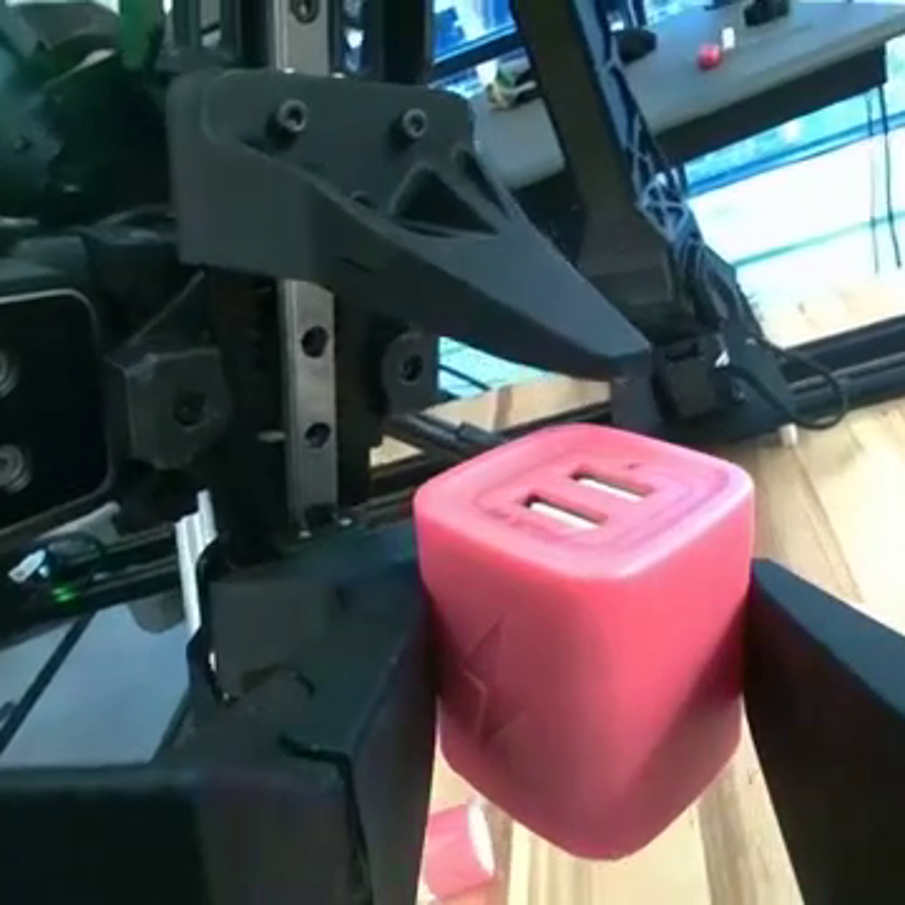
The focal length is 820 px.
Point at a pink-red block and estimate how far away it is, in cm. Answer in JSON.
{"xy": [581, 627], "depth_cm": 8.5}
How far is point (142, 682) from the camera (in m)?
2.167
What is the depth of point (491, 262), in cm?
13.3
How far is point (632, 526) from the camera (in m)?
0.090
